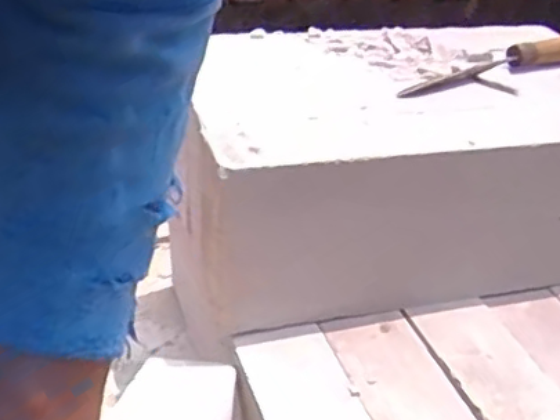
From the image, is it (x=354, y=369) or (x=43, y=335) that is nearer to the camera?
(x=43, y=335)

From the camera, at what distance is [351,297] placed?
0.88 m

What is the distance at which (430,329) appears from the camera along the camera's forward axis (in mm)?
874

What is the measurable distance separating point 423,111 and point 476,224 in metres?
0.14

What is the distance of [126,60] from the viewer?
32.0 cm

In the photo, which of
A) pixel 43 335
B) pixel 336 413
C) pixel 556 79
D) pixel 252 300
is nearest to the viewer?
pixel 43 335

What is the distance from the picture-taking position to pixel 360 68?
1.02 m

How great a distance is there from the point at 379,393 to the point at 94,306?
514mm

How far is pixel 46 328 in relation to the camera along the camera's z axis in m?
0.31

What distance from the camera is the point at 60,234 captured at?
31.6cm

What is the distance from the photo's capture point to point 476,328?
870 mm

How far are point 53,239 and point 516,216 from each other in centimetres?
69.1

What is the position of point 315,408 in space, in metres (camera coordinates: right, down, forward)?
(0.036, 0.197, 0.765)

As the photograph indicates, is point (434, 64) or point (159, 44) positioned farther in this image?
point (434, 64)

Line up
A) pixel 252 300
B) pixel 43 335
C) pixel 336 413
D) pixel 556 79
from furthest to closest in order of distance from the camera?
pixel 556 79, pixel 252 300, pixel 336 413, pixel 43 335

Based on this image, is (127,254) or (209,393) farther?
(209,393)

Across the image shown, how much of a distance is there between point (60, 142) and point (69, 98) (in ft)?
0.06

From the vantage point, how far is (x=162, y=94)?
33.5 cm

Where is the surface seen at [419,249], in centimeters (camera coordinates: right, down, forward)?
(16.2, 4.6, 89.4)

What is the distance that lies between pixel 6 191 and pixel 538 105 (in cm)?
75.9

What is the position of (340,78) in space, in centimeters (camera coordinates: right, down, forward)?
(7.7, -16.6, 98.7)

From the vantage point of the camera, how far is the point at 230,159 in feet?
2.46

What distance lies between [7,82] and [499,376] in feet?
2.07
